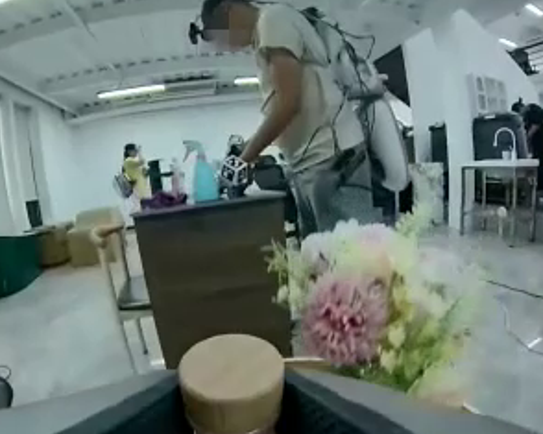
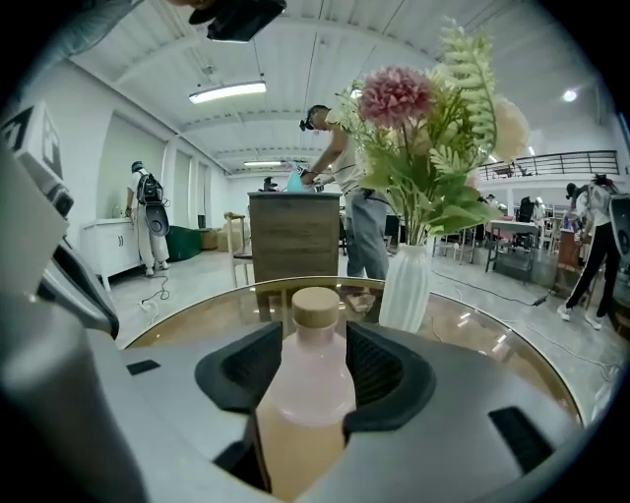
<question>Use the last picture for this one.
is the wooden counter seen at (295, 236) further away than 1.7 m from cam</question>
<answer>no</answer>
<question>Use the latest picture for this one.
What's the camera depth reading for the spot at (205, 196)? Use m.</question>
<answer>3.797 m</answer>
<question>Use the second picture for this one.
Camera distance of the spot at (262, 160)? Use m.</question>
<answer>3.942 m</answer>
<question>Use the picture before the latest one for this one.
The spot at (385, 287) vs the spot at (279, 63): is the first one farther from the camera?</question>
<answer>no</answer>
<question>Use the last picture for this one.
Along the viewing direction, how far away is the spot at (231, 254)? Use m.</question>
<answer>0.824 m</answer>
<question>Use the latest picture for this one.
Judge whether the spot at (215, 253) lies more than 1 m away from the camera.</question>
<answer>yes</answer>
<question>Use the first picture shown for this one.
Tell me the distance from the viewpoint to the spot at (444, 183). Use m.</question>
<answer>3.162 m</answer>
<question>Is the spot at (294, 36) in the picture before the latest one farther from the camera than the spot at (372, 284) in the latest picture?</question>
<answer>yes</answer>
